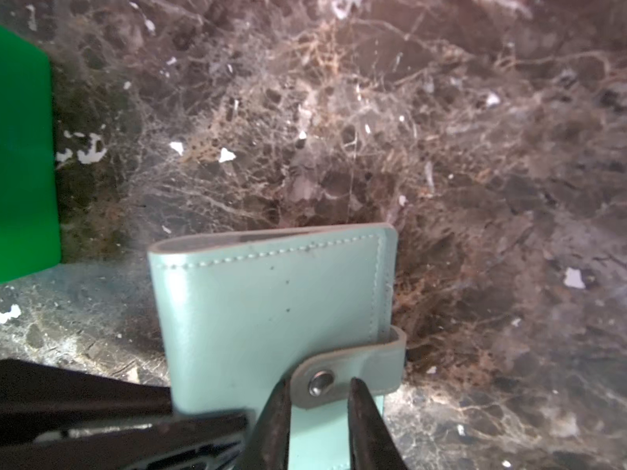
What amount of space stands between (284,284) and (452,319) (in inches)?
2.92

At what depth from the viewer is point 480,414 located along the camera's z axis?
108 mm

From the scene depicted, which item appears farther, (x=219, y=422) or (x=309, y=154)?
(x=309, y=154)

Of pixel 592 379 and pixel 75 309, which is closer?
pixel 592 379

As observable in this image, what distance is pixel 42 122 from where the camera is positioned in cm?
14.8

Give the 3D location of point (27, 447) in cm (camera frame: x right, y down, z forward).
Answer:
(-7.1, 5.0, 6.5)

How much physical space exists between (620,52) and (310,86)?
4.11 inches

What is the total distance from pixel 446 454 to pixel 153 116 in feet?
0.672

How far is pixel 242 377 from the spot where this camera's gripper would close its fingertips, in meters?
0.027

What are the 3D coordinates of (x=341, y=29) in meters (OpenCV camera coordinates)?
(0.011, -0.077, 0.108)

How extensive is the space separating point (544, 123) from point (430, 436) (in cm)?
12.7

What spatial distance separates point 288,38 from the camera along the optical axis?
0.114 meters

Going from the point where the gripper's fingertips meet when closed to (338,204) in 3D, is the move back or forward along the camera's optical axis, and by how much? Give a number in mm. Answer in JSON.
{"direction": "forward", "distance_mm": 23}

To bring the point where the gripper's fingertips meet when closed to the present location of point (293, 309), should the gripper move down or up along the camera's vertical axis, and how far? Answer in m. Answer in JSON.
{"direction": "up", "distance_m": 0.032}

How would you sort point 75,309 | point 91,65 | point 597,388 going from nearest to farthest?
1. point 597,388
2. point 91,65
3. point 75,309

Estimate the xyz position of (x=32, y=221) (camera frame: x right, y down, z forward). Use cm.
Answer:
(-15.4, -0.7, 14.7)

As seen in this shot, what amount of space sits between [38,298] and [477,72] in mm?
271

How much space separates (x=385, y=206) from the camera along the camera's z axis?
0.110 metres

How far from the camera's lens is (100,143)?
148 millimetres

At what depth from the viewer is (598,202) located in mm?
91

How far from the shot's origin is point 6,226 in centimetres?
13.6

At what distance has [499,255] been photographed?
0.330 feet

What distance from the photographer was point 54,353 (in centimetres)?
17.8

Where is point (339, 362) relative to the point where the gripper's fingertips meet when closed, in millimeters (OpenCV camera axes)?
(8, -14, -7)

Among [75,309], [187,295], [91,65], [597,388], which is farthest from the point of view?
[75,309]

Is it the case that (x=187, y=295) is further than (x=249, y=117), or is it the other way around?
(x=249, y=117)

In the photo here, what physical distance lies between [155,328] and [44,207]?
90 millimetres
